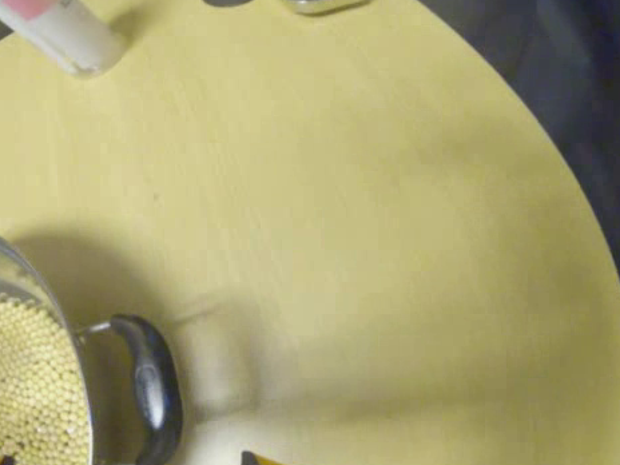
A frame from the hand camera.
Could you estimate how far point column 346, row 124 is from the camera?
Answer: Somewhere near 27.9 centimetres.
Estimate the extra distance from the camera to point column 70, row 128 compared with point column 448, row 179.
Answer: Point column 70, row 128 is 5.5 centimetres farther back.
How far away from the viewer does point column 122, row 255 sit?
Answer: About 26.3 centimetres.
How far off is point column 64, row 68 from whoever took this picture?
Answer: I'd estimate 31.5 centimetres.
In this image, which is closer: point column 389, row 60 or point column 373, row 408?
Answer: Point column 373, row 408 is closest.
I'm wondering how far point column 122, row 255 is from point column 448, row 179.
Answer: Straight line: 21.9 centimetres.
